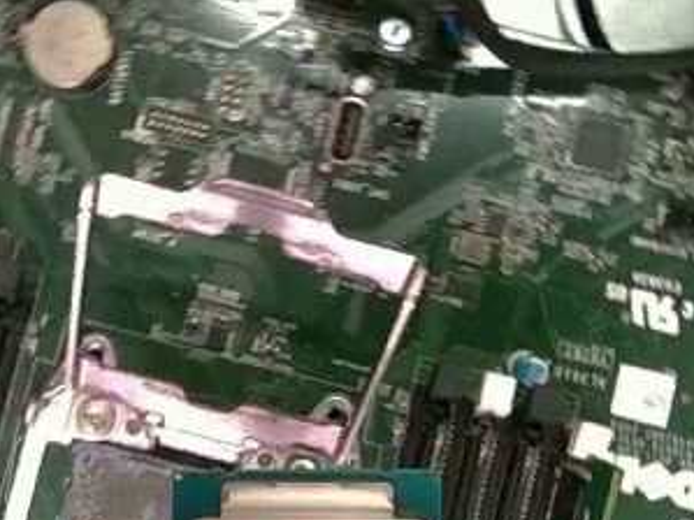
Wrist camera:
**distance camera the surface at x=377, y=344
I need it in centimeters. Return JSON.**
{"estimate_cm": 21}

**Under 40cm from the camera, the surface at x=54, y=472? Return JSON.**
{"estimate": true}

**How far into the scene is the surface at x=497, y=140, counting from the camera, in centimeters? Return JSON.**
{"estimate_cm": 21}

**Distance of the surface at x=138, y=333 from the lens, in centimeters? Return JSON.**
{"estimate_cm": 20}

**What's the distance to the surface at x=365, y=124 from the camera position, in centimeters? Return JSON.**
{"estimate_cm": 20}

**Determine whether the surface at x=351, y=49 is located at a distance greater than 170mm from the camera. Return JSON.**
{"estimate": true}

